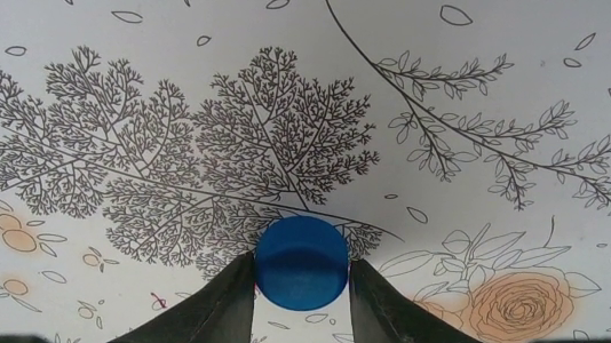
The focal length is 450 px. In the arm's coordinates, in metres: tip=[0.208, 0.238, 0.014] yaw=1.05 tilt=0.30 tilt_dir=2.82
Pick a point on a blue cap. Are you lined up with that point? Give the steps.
Blue cap: at (302, 262)
Spot straight below the gripper: (301, 266)
Error right in the picture ≈ 0.001 m
Error up in the picture ≈ 0.010 m
Picture right, in the arm's axes = (cos(yaw), sin(yaw)) = (cos(1.05), sin(1.05)) = (0.498, 0.867)
Picture up, in the arm's axes = (-sin(yaw), cos(yaw)) = (-0.867, 0.498)
Move = error right * picture right + error up * picture up = 0.001 * (0.498, 0.867) + 0.010 * (-0.867, 0.498) = (-0.008, 0.006) m
New position = tip + move = (0.208, 0.238) + (-0.008, 0.006) = (0.200, 0.244) m
Distance to move = sqrt((-0.008)^2 + 0.006^2) = 0.010 m
Lined up (within 0.02 m)? 0.010 < 0.02, so yes
